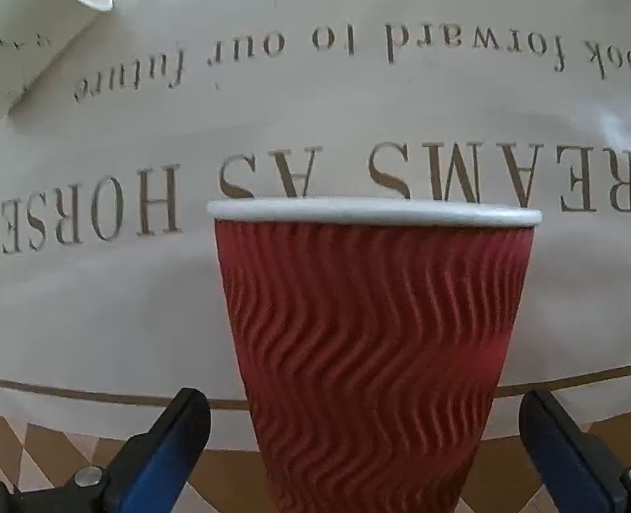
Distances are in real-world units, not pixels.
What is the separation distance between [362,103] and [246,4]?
75 mm

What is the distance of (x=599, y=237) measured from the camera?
5.65 inches

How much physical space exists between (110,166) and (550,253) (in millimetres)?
198

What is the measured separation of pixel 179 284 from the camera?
0.543ft

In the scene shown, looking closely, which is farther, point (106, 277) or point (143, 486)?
point (106, 277)

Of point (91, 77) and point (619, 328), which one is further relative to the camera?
point (91, 77)

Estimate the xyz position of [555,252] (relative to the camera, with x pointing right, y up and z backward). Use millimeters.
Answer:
(99, 3, -146)

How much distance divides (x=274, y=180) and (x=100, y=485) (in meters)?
0.124

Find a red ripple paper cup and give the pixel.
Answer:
(370,376)

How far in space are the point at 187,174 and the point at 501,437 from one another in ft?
0.583

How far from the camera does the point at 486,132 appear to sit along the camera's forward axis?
149 mm

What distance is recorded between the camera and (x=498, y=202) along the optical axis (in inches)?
5.86

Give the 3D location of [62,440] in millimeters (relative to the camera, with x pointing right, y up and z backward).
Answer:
(-147, -100, -179)

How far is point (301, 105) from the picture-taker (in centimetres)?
15.7

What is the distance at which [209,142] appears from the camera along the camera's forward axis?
162 millimetres

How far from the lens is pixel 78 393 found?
0.575 ft

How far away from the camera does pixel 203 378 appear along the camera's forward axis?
0.544ft
